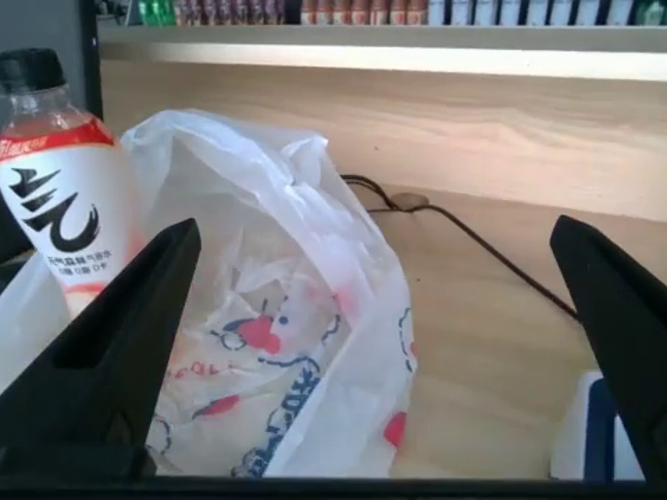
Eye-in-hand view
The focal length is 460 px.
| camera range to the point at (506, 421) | 0.258 m |
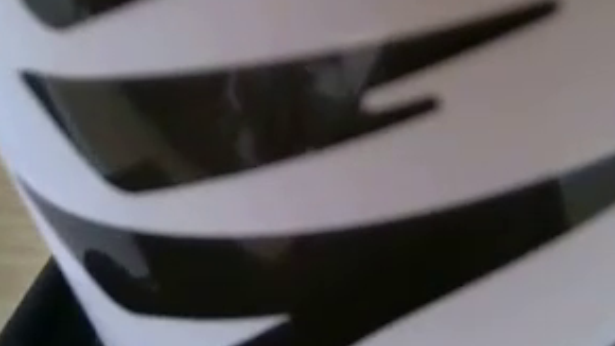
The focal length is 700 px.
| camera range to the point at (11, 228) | 0.231 m |
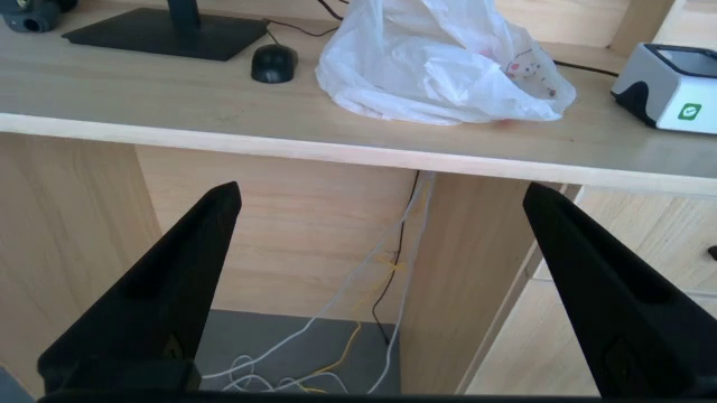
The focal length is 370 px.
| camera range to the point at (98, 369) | 0.063 m |
